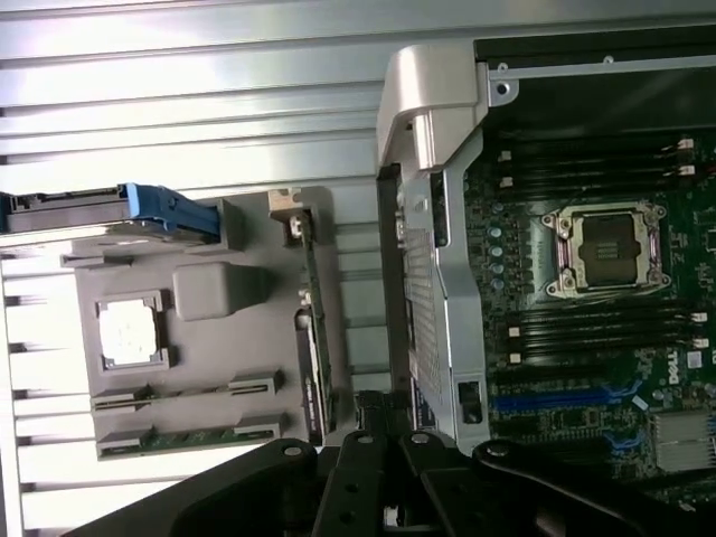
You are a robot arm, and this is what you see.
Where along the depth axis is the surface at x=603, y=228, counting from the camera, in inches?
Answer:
Around 13.9 inches
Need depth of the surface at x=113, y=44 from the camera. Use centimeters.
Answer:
Around 36.8 centimeters
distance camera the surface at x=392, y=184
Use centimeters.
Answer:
Around 35.2 centimeters
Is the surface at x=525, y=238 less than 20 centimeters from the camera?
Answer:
Nope
